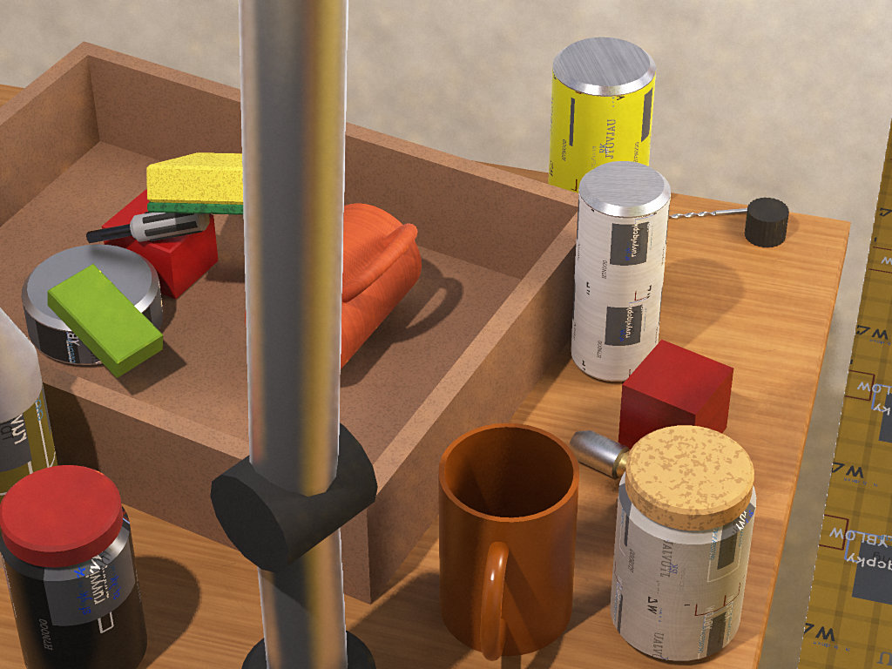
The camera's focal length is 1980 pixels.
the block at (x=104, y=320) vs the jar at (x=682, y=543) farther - the block
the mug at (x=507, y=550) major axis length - 12.3 centimeters
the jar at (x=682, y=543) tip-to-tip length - 12.5 centimeters
